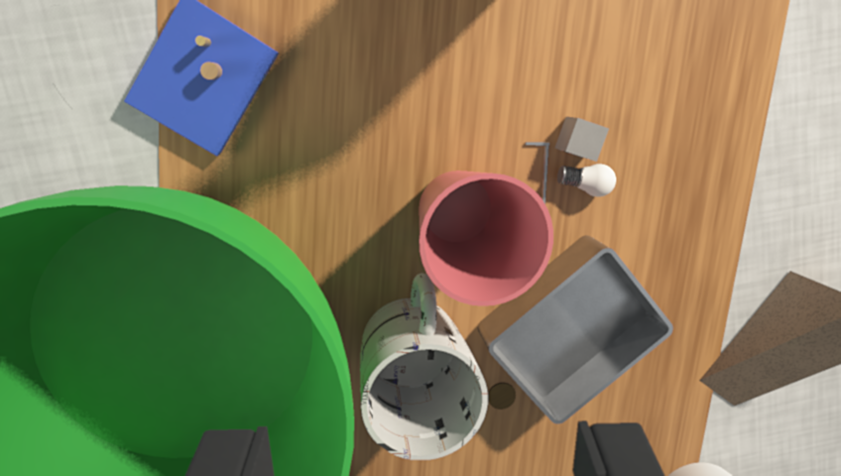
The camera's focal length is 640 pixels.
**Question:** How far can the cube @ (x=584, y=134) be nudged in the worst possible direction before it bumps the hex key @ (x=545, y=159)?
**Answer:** 0.5 centimeters

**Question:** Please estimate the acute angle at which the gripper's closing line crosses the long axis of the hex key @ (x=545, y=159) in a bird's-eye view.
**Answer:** 88 deg

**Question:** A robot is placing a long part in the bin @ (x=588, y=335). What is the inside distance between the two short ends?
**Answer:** 10.7 centimeters

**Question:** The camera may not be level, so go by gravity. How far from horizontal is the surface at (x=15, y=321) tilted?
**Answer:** 71 deg

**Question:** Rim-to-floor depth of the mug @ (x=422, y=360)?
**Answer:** 9.1 centimeters

